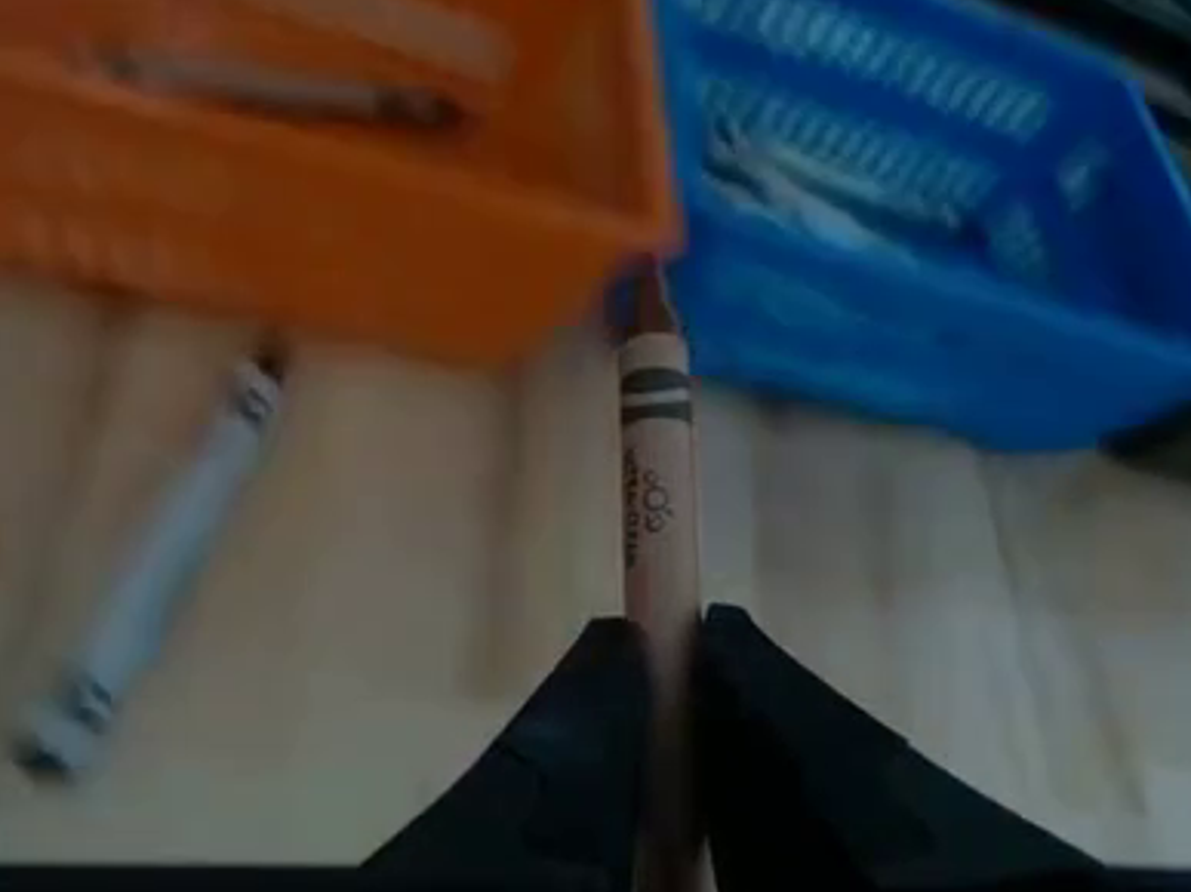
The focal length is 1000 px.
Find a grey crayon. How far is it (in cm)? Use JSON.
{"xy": [158, 610], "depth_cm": 16.5}
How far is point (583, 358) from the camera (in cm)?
22.8
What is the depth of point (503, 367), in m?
0.21
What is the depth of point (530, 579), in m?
0.19
